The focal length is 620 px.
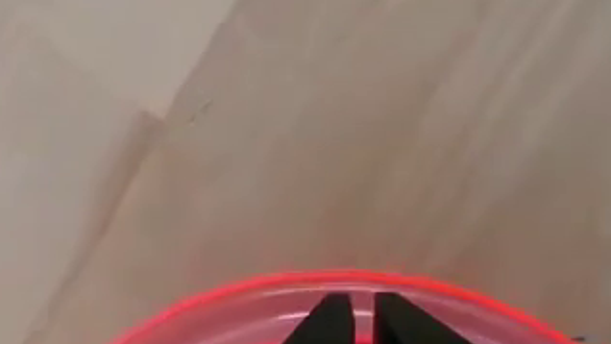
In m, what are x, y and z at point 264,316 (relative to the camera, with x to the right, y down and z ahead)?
(-0.009, 0.032, 0.138)

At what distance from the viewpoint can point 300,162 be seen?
141mm

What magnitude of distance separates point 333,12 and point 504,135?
46 mm

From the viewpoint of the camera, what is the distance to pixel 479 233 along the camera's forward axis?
0.455 feet

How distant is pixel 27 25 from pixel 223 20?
4.5 centimetres

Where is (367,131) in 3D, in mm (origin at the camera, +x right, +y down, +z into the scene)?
(14, -9, 140)

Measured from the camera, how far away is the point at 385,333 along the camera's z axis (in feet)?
0.296

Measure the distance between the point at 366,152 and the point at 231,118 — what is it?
3.1 centimetres

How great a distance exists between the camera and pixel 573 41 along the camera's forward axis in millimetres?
137

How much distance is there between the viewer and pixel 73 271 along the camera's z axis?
14.4 centimetres

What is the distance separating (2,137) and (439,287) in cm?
10.6

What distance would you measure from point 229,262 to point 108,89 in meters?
0.048

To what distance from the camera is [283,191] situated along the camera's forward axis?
141 mm

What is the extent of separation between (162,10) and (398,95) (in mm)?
56

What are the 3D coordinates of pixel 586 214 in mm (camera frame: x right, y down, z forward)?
(62, 9, 137)

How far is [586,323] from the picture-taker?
13.7cm

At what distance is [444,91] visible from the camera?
0.139 m

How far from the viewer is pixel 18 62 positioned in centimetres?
14.4
